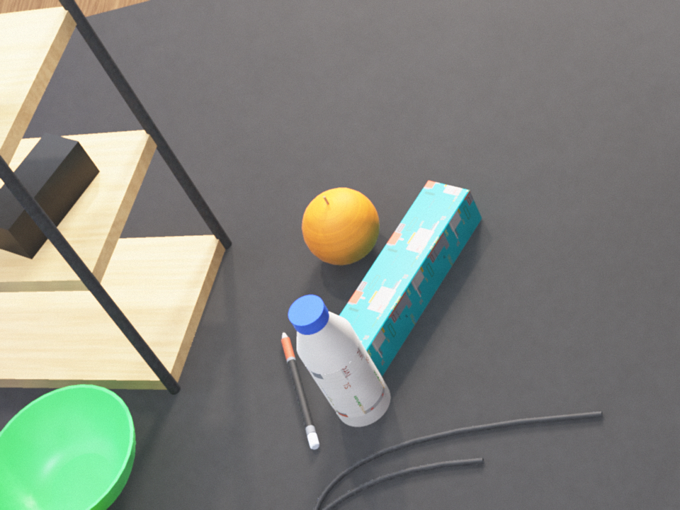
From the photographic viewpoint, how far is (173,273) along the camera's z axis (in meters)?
1.44

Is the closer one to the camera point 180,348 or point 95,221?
point 95,221

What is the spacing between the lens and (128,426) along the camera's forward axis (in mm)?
1308

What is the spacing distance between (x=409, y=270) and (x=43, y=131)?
0.57 metres

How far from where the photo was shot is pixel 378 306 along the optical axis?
1.28m

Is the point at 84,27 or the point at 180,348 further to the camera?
the point at 180,348

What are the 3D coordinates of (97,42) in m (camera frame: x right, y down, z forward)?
(-0.205, -0.179, 1.254)

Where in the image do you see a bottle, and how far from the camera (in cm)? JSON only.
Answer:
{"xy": [338, 363], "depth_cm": 119.5}

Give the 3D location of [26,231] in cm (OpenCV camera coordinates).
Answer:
(-26.8, -2.0, 127.1)

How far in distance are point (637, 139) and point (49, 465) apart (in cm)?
61.0

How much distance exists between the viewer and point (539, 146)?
4.556 feet

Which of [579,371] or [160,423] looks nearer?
[579,371]

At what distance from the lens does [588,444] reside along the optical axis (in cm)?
116.9

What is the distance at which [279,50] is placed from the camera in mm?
1616

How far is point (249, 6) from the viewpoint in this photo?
66.35 inches

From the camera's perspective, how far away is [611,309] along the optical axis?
48.94 inches

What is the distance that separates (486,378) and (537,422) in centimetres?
6.8

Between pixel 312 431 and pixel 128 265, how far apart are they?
0.31 metres

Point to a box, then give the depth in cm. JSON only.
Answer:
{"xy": [411, 270], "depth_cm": 129.4}
